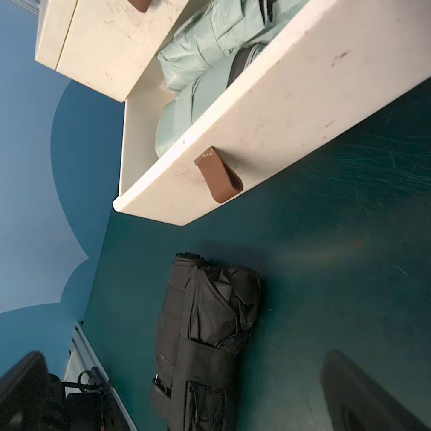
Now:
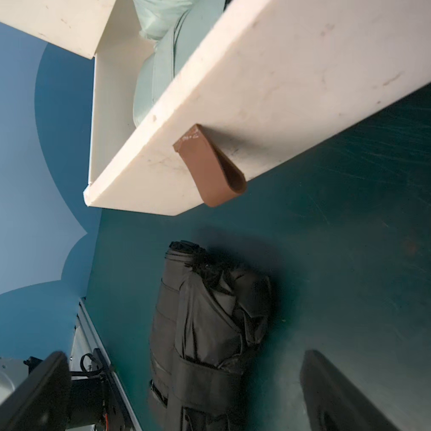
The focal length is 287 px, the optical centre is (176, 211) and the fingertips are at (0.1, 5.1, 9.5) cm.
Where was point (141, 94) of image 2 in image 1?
[162, 129]
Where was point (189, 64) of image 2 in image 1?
[212, 107]
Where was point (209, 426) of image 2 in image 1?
[209, 397]
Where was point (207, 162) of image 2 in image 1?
[218, 172]
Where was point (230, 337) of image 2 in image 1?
[228, 320]
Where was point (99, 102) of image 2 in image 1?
[128, 133]
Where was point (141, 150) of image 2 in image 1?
[172, 163]
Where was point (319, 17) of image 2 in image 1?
[284, 91]
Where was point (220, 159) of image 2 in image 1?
[227, 170]
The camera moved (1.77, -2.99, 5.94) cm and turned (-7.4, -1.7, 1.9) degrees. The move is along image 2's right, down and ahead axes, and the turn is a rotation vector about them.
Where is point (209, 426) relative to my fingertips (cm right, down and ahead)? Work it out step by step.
Match in image 1: (209, 397)
Lens distortion: small
Corrected for the turn = (209, 397) rotated by (7.4, 1.7, -1.9) degrees = (220, 348)
Shift in y = 348 − 426 = -78 px
Pixels from centre = 348 − 211 = 137 px
Depth = (focal length × move down − pixels from centre × move ahead) ÷ shift = (287 × (-2.99) − 137 × 5.94) ÷ (-78) = (-858.13 − 813.78) ÷ (-78) = -1671.91 ÷ (-78) = 21.4 cm
Right of the camera ≈ 2.4 cm
Down from the camera ≈ 15.0 cm
Offset = (right, down, depth) − fingertips = (2.4, 15.0, 21.4) − (0.1, 5.1, 9.5) = (2.3, 9.9, 11.9) cm
If I closed now, would that point be between the fingertips? no
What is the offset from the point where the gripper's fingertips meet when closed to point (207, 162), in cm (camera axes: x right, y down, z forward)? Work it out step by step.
Match in image 1: (218, 172)
Lens distortion: small
Corrected for the turn = (218, 172) rotated by (7.4, 1.7, -1.9) degrees = (226, 131)
Shift in y = 131 − 162 = -31 px
Pixels from centre = 131 − 211 = -80 px
Depth = (focal length × move down − pixels from centre × move ahead) ÷ shift = (287 × (-2.99) − (-80) × 5.94) ÷ (-31) = (-858.13 − (-475.2)) ÷ (-31) = -382.93 ÷ (-31) = 12.4 cm
Right of the camera = (x − centre x) × depth ÷ focal length = (207 − 176) × 12.4 ÷ 287 = 1.3 cm
Down from the camera = (y − centre y) × depth ÷ focal length = (162 − 211) × 12.4 ÷ 287 = -2.1 cm
Offset = (right, down, depth) − fingertips = (1.3, -2.1, 12.4) − (0.1, 5.1, 9.5) = (1.2, -7.2, 2.9) cm
If I closed now, would that point be between the fingertips? no
